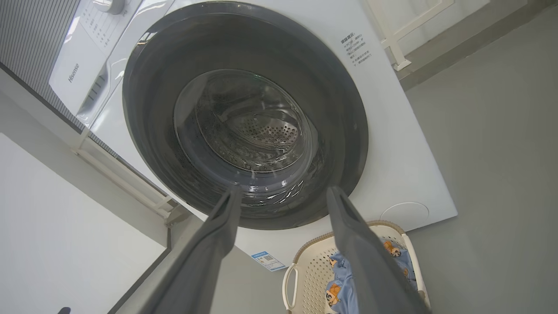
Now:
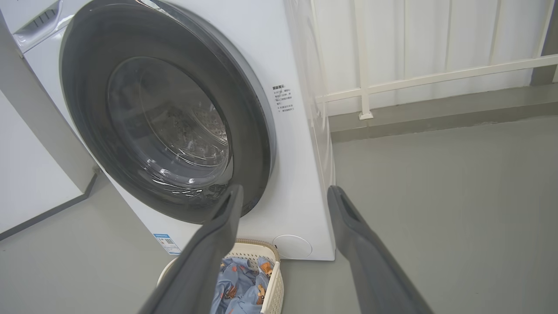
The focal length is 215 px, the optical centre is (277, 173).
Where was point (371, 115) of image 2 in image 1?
[408, 61]
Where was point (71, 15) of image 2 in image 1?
[122, 71]
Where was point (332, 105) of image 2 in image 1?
hidden
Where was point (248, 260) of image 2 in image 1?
hidden
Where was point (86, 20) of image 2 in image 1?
[141, 61]
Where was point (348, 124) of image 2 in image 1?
hidden
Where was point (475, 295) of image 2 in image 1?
out of view
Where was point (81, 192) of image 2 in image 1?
[164, 247]
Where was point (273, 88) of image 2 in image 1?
[342, 41]
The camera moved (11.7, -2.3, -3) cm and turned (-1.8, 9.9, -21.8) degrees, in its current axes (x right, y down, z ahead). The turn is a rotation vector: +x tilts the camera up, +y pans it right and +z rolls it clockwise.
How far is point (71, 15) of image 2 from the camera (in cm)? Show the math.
In image 1: (122, 71)
Lens distortion: too large to triangulate
Depth by eye ≈ 37.7 cm
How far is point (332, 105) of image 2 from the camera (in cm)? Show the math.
In image 1: hidden, so can't triangulate
Depth by eye ≈ 130.3 cm
